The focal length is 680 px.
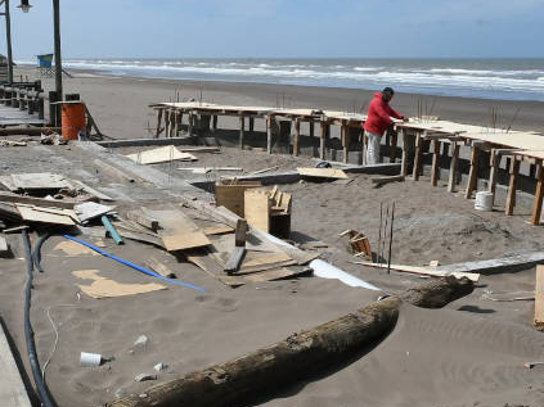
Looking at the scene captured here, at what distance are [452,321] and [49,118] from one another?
17239mm

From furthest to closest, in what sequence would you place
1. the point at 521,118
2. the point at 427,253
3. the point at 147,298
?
the point at 521,118 > the point at 427,253 > the point at 147,298

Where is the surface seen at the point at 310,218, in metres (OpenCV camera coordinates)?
(0.60, 0.24, 10.59)

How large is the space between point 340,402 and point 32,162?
10.3 m

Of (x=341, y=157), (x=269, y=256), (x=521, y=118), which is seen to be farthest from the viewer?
(x=521, y=118)

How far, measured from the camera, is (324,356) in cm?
475

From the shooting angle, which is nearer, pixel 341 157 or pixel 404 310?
pixel 404 310

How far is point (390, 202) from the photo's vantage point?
11.8 metres

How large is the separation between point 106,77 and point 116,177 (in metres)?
63.0

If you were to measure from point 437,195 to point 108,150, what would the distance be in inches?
277

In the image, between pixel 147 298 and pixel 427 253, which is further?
pixel 427 253

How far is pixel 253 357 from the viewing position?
4394mm

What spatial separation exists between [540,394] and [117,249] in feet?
14.7

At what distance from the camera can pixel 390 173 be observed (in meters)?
14.5

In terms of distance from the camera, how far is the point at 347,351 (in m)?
4.93

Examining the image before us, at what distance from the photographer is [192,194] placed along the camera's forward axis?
10.2m

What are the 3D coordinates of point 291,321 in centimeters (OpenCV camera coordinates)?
(15, 95, 543)

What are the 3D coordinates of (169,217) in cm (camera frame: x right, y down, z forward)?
(-126, 17, 821)

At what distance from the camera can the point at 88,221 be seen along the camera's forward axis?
318 inches

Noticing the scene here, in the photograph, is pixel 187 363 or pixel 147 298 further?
pixel 147 298

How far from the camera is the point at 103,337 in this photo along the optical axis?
5136mm

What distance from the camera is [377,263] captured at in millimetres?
8051

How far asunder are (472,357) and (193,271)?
2.85m
